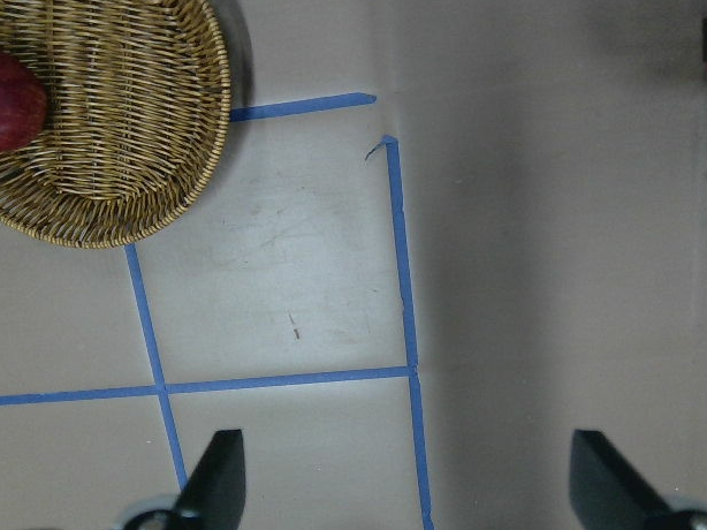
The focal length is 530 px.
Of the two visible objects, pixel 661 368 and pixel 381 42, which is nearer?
pixel 381 42

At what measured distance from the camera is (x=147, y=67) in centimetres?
42.0

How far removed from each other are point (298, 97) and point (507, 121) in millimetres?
165

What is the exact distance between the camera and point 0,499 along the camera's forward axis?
1.768ft

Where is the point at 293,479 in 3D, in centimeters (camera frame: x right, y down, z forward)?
(-5.8, 20.6, 51.0)

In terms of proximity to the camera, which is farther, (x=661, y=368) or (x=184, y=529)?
(x=661, y=368)

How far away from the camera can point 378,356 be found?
1.554 ft

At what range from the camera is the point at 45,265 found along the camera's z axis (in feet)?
1.55

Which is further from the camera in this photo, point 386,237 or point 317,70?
point 386,237

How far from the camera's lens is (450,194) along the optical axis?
43.6 cm

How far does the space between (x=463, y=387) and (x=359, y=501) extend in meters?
0.15

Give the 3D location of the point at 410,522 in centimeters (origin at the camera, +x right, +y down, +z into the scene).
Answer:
(5.5, 24.9, 51.3)

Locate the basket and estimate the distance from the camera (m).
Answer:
(131,144), 0.437 m

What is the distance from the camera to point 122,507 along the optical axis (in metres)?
0.53

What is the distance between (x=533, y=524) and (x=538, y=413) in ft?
0.39

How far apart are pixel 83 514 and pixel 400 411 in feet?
1.12

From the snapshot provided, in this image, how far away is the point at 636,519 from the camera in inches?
4.35

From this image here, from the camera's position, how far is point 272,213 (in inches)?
17.68
